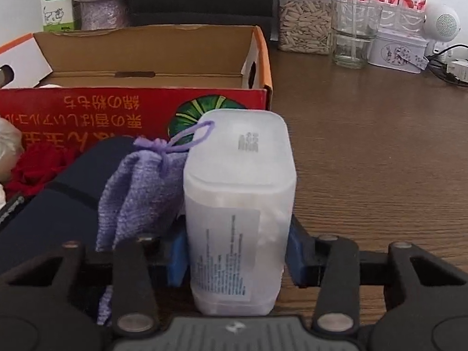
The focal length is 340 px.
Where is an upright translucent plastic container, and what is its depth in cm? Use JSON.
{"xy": [238, 210], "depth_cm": 10.0}
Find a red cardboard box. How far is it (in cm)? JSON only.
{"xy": [99, 109], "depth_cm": 22.7}
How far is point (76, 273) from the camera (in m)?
0.073
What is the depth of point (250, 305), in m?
0.120
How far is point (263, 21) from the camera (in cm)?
55.9
